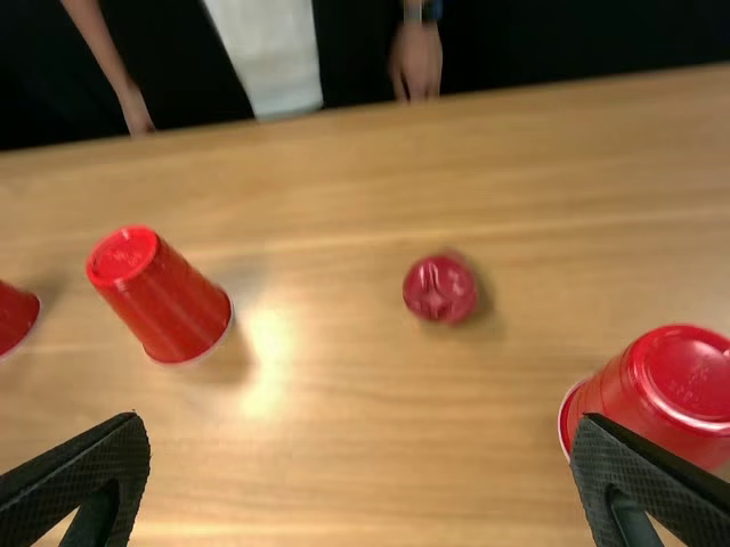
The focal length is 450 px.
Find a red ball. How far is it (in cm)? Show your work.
Pixel: (439, 285)
Endpoints: (403, 289), (477, 289)
Apparent size = 477 - 403 = 74 px
Physical size ≈ 6.1 cm
Depth = focal length × physical size / apparent size = 450 × 6.1 / 74 = 37.1 cm
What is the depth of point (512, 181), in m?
0.481
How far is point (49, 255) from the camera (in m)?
0.543
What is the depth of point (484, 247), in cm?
43.7
